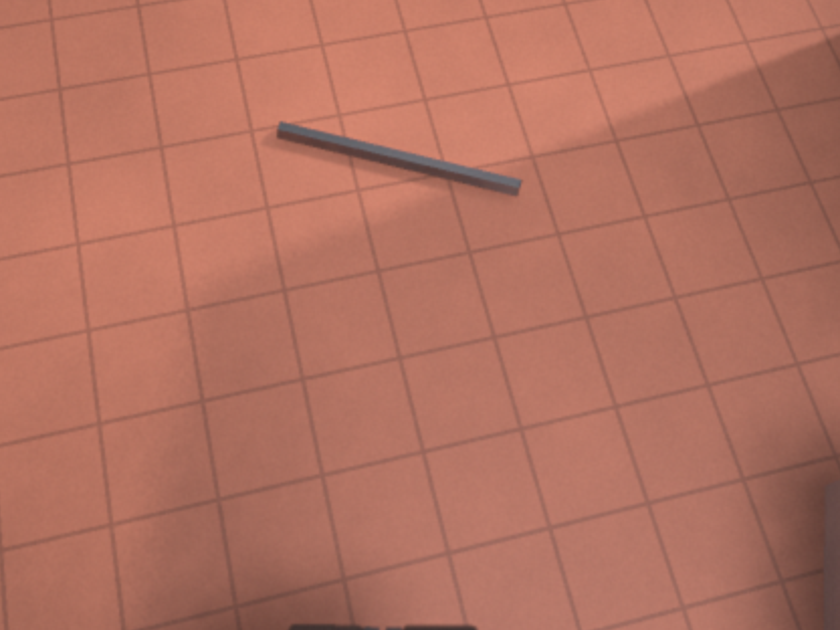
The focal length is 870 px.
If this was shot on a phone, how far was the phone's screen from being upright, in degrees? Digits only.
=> 67
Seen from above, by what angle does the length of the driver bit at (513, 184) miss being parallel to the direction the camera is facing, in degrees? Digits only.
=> 80
